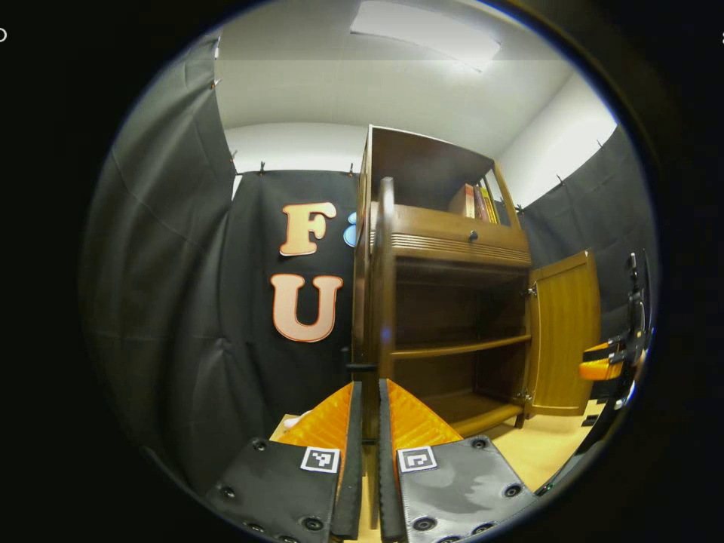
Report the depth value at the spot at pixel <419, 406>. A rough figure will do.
It's 4 inches away.
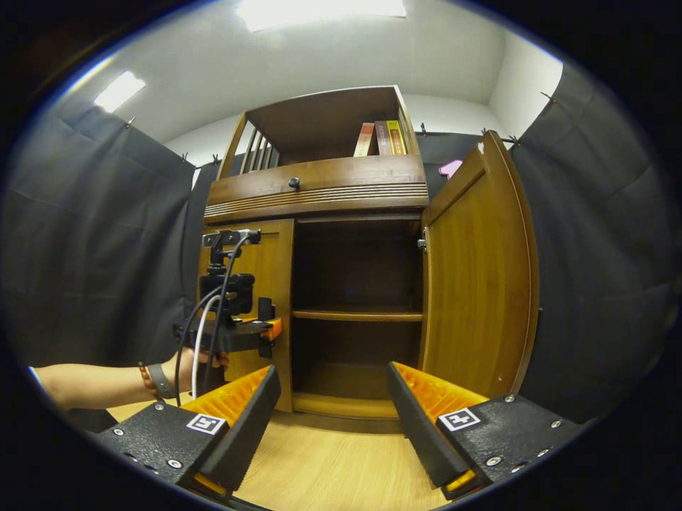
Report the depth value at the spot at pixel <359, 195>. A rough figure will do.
It's 19 inches away.
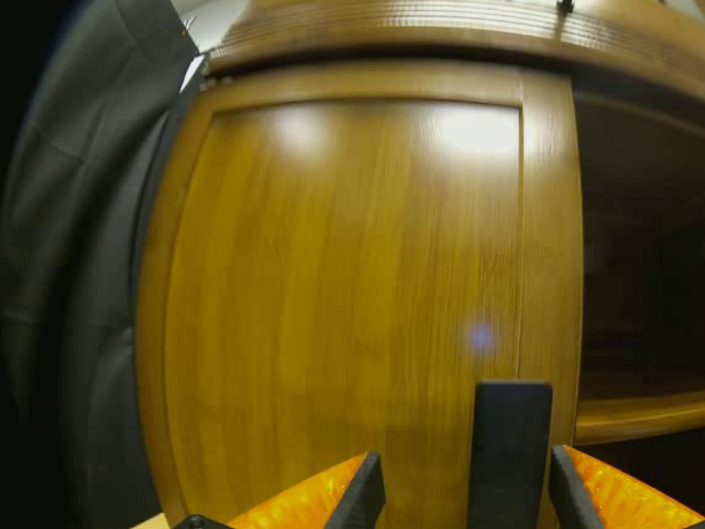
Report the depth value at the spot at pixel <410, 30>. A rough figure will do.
It's 8 inches away.
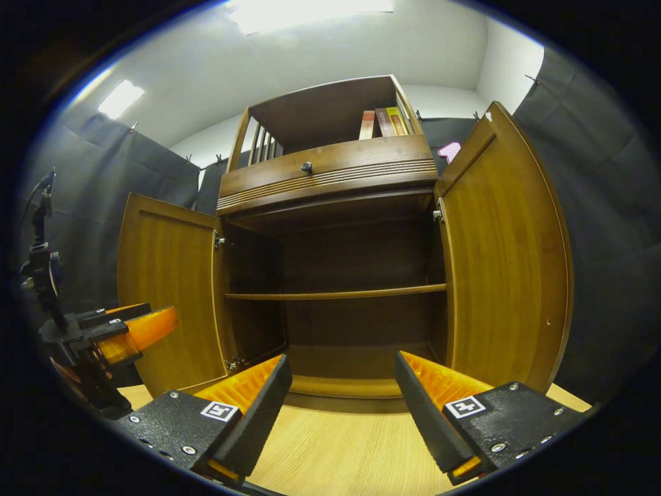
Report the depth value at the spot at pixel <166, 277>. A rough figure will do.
It's 14 inches away.
